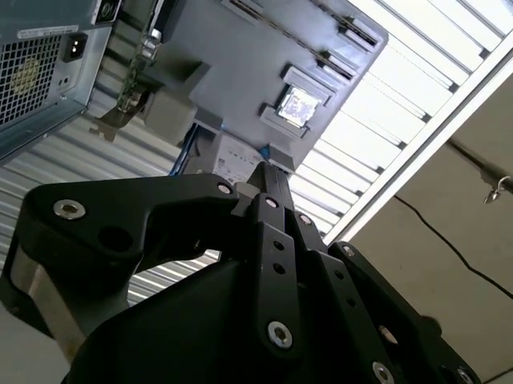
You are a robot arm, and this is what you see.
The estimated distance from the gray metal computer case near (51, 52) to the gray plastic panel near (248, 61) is 17.4 cm.
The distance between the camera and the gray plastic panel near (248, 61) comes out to 32.2 cm.
